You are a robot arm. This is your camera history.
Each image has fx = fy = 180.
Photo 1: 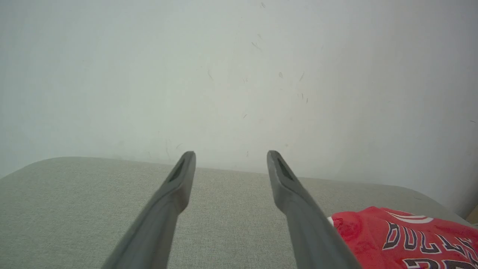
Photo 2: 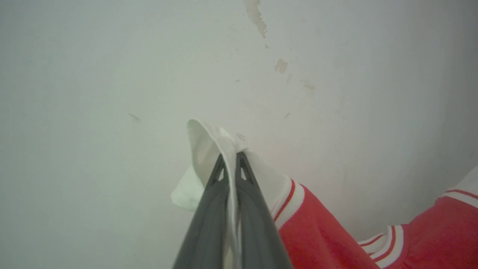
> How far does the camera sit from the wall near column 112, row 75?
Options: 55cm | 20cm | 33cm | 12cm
20cm
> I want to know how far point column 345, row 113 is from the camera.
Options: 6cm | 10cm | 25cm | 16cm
25cm
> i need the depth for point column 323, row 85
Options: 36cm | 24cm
24cm
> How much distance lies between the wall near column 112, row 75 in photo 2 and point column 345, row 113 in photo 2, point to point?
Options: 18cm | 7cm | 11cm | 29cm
29cm
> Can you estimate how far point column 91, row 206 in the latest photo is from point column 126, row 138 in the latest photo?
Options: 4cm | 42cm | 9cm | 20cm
9cm
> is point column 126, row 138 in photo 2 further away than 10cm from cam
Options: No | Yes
Yes
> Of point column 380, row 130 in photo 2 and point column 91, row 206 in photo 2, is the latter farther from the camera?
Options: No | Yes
No
